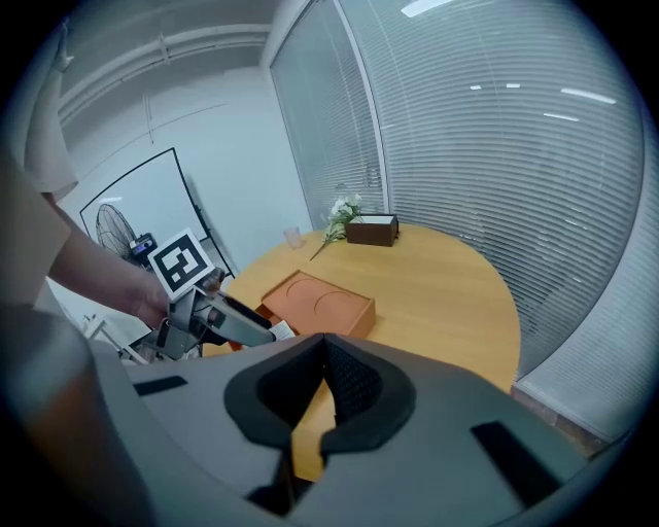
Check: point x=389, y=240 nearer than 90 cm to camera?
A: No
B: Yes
B: Yes
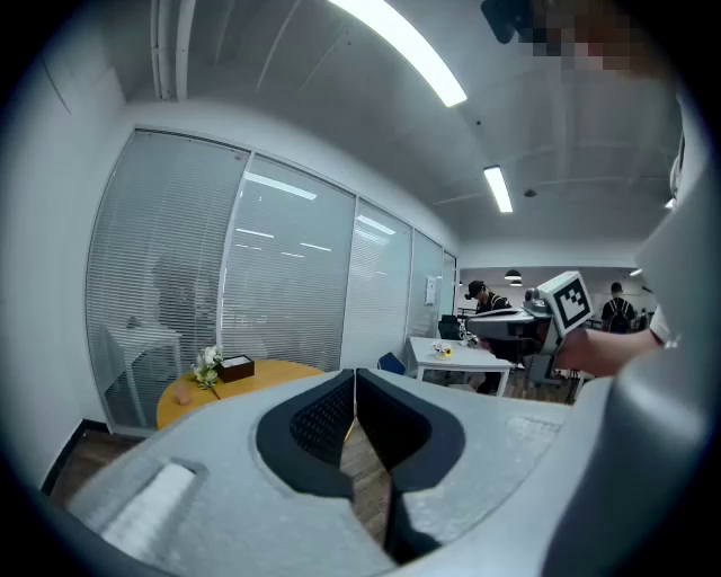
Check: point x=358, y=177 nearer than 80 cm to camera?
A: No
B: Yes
A: No
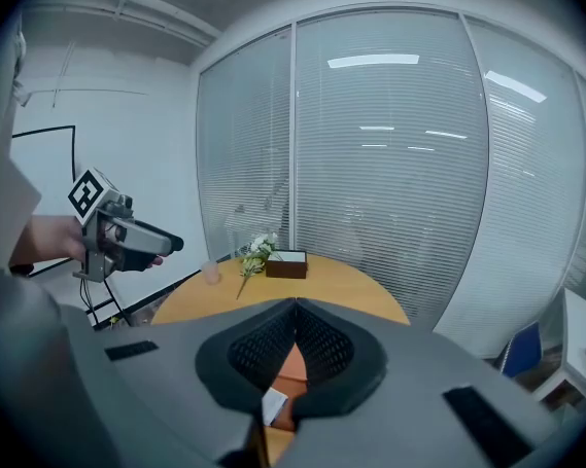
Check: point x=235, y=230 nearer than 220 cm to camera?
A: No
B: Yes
B: Yes
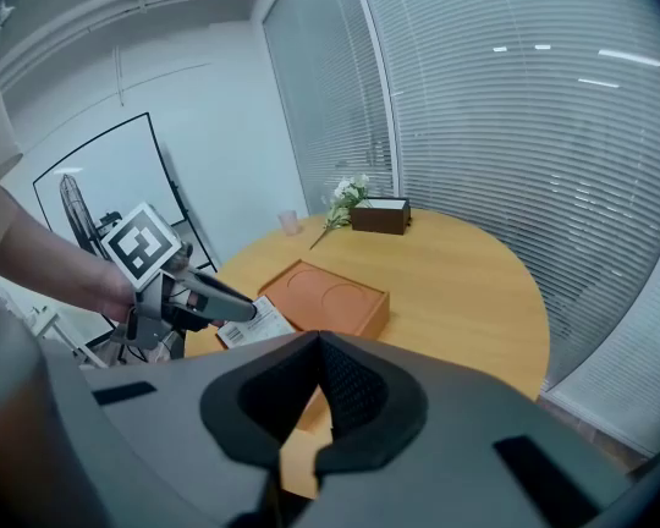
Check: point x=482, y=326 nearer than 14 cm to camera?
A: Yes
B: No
B: No
